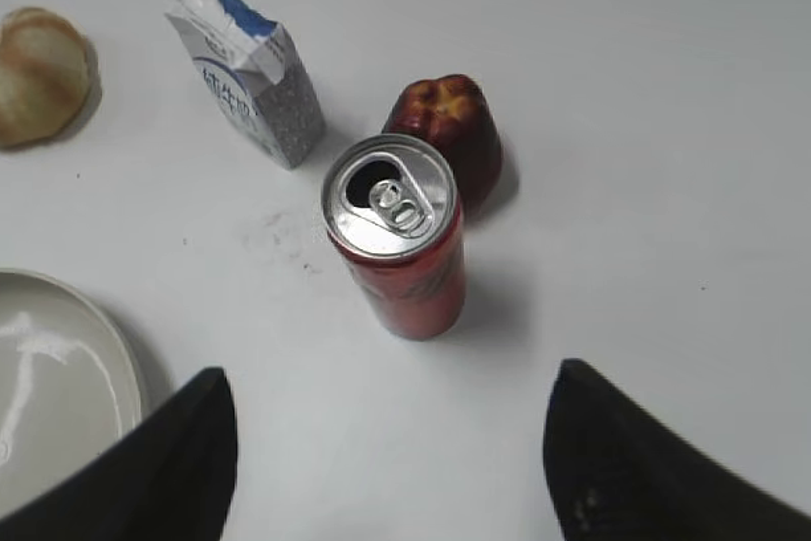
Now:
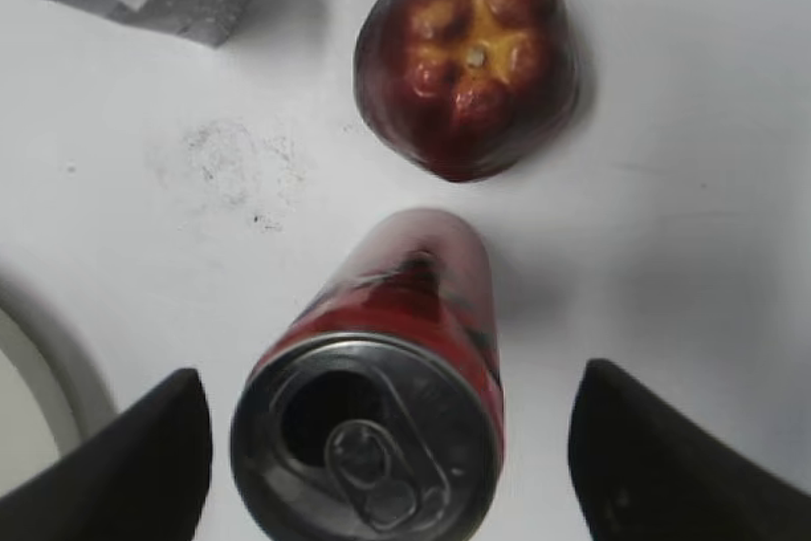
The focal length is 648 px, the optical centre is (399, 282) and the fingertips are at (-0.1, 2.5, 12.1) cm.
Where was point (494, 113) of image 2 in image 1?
[452, 131]
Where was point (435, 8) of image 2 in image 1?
[419, 86]
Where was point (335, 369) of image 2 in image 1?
[374, 158]
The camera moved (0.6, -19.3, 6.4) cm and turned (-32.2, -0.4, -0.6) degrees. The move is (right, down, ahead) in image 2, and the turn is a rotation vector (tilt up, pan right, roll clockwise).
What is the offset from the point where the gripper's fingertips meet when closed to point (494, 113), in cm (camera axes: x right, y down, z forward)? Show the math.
Same point in image 1: (452, 131)
Lens distortion: small
Without the rotation = (452, 131) rotated by (32.2, 0.4, 0.6) degrees = (483, -373)
Disparity in y = -373 − 113 = -486 px
Pixels from centre = -373 − 282 = -655 px
Depth = (focal length × move down − pixels from centre × move ahead) / disparity = (648 × (-19.3) − (-655) × 6.4) / (-486) = (-12506.4 − (-4192)) / (-486) = -8314.4 / (-486) = 17.1 cm
Right of the camera = (x − centre x) × depth / focal length = (494 − 399) × 17.1 / 648 = 2.5 cm
Down from the camera = (y − centre y) × depth / focal length = (113 − 282) × 17.1 / 648 = -4.5 cm
From the fingertips = (right, down, depth) − fingertips = (2.5, -4.5, 17.1) − (-0.1, 2.5, 12.1) = (2.6, -7.0, 5.0) cm
Between the fingers? no
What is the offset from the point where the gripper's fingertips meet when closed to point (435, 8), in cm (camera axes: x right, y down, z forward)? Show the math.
Same point in image 1: (419, 86)
Lens distortion: small
Without the rotation = (419, 86) rotated by (32.2, 0.4, 0.6) degrees = (439, -464)
Disparity in y = -464 − 8 = -472 px
Pixels from centre = -464 − 282 = -746 px
Depth = (focal length × move down − pixels from centre × move ahead) / disparity = (648 × (-19.3) − (-746) × 6.4) / (-472) = (-12506.4 − (-4774.4)) / (-472) = -7732 / (-472) = 16.4 cm
Right of the camera = (x − centre x) × depth / focal length = (435 − 399) × 16.4 / 648 = 0.9 cm
Down from the camera = (y − centre y) × depth / focal length = (8 − 282) × 16.4 / 648 = -6.9 cm
From the fingertips = (right, down, depth) − fingertips = (0.9, -6.9, 16.4) − (-0.1, 2.5, 12.1) = (1.0, -9.4, 4.3) cm
Between the fingers? no
